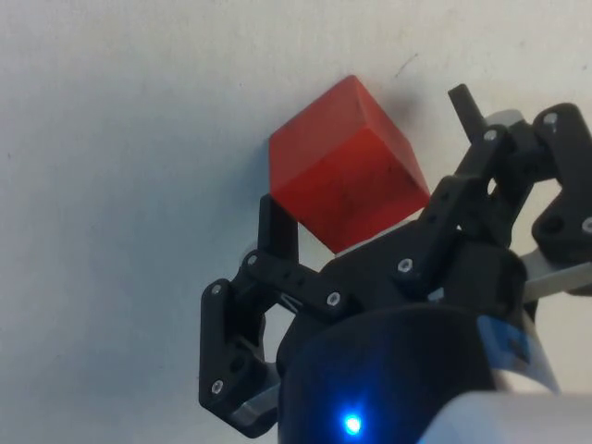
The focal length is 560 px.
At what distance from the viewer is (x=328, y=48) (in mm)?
244

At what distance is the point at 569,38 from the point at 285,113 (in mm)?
128

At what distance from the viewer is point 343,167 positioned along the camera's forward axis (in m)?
0.222

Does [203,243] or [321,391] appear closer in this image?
[321,391]

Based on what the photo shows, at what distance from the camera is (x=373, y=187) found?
0.748 feet

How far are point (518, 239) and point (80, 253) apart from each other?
0.794 ft

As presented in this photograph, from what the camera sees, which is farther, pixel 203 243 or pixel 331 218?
pixel 203 243

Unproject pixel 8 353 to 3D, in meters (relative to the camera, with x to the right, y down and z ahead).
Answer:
(-0.181, 0.076, 0.356)

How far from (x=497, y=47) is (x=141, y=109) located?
16.1 centimetres

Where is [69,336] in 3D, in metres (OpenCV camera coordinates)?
(-0.140, 0.064, 0.349)

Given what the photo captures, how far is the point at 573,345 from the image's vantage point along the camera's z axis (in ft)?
1.230

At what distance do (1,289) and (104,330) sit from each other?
0.205 ft

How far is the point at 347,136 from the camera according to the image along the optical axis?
0.709 ft

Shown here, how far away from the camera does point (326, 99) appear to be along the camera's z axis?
0.250 m

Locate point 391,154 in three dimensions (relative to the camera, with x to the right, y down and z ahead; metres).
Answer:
(0.037, -0.030, 0.219)

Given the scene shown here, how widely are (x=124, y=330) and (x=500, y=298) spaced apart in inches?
10.70

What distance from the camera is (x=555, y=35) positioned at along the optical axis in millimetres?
245

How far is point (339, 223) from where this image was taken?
239 mm

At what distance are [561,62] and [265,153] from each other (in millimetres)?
140

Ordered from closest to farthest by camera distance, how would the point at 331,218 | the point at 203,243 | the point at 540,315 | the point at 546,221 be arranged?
the point at 546,221 → the point at 331,218 → the point at 203,243 → the point at 540,315

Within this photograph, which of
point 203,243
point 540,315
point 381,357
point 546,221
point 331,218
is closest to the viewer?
point 381,357

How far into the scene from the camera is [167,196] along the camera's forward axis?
0.945 feet

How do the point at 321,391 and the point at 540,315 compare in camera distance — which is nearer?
the point at 321,391
